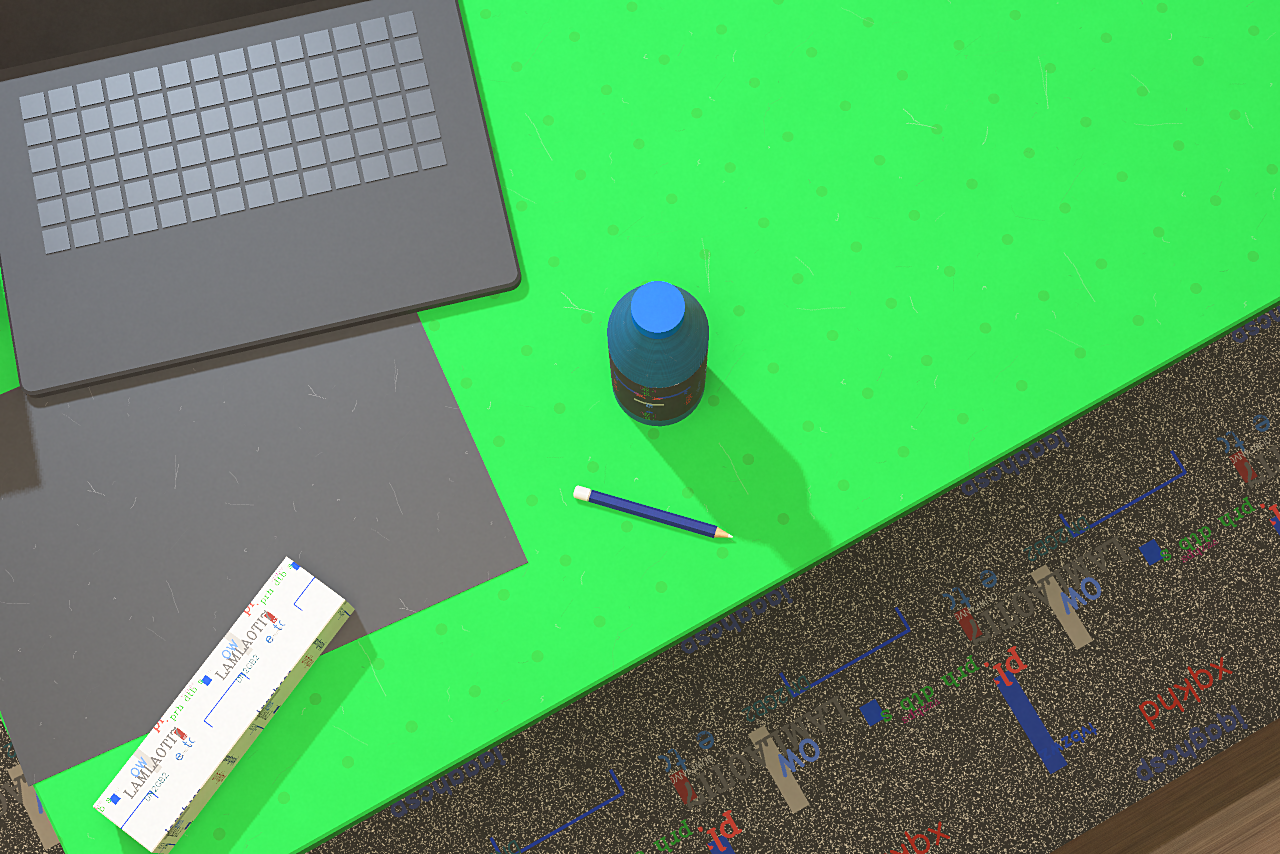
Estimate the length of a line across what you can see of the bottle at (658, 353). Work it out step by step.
Real size ≈ 5.7 cm
Edge pixels: (609, 353), (707, 353)
Apparent size = 707 − 609 = 98 px
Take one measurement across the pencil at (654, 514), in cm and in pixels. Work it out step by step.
Real size ≈ 10.3 cm
Edge pixels: (574, 491), (732, 537)
Apparent size = √((732 − 574)² + (537 − 491)²) = 165 px
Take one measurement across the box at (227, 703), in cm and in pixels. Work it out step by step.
Real size ≈ 18.3 cm
Edge pixels: (127, 833), (321, 583)
Apparent size = √((321 − 127)² + (833 − 583)²) = 316 px
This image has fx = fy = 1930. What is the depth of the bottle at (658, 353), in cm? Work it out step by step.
Distance = focal length × real size / apparent size = 1930 × 5.7 / 98 = 112.3 cm
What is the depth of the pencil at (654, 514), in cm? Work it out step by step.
Distance = focal length × real size / apparent size = 1930 × 10.3 / 165 = 120.5 cm
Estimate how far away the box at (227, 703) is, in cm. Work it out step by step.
Distance = focal length × real size / apparent size = 1930 × 18.3 / 316 = 111.8 cm
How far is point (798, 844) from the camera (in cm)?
195.4
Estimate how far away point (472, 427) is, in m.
1.225
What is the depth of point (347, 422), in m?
1.226
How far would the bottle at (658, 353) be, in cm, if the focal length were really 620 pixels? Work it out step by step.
Distance = focal length × real size / apparent size = 620 × 5.7 / 98 = 36.1 cm
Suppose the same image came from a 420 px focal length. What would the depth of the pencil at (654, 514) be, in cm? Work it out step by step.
Distance = focal length × real size / apparent size = 420 × 10.3 / 165 = 26.2 cm
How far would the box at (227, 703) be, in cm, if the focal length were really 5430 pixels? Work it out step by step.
Distance = focal length × real size / apparent size = 5430 × 18.3 / 316 = 314.5 cm
